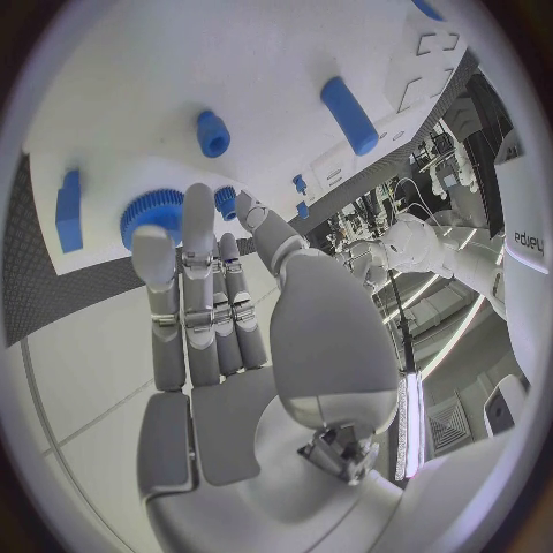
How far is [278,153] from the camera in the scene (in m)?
0.119

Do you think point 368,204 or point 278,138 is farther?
point 368,204

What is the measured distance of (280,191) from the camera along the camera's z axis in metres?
0.199

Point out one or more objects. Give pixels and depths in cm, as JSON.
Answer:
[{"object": "blue toothed wheel", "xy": [152, 214], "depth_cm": 8.4}]

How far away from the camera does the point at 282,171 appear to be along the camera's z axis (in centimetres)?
15.4

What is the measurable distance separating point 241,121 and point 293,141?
0.191 ft

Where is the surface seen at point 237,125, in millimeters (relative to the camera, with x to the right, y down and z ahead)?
(-18, -66, 69)

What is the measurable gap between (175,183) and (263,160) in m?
0.073

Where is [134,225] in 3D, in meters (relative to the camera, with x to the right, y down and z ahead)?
(-0.092, -0.028, 0.079)

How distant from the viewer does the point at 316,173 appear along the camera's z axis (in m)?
0.185

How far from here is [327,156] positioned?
15.8 cm

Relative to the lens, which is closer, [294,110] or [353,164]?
[294,110]

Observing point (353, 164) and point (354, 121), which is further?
point (353, 164)

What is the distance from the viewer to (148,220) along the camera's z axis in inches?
3.32

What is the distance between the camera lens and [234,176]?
123 millimetres

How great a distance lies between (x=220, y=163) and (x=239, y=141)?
0.022 metres

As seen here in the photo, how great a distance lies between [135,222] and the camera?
0.255 feet
